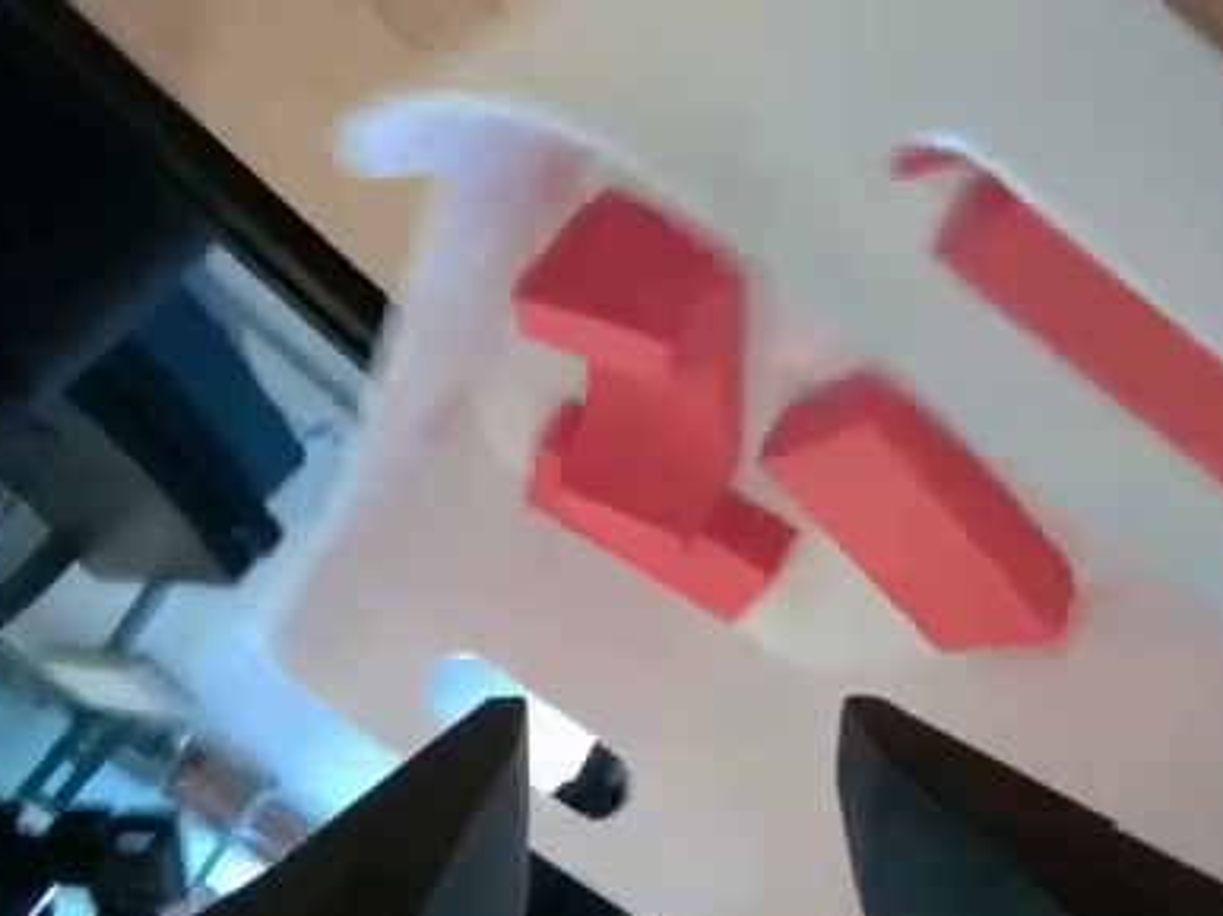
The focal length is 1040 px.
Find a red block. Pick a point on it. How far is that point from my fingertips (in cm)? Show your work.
Where the fingertips would meet: at (703, 745), depth ≈ 10.9 cm
Red block: at (882, 477), depth ≈ 18.5 cm
Ahead = object depth − fingertip depth = 18.5 − 10.9 = 7.6 cm
Right of the fingertips ≈ 3.9 cm
Down from the fingertips ≈ -3.5 cm
Straight-line distance = √(ahead² + right² + down²) = √(7.6² + 3.9² + (-3.5)²) = 9.2 cm
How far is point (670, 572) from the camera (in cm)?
22.7
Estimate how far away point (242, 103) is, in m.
0.217
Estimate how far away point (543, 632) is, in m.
0.245
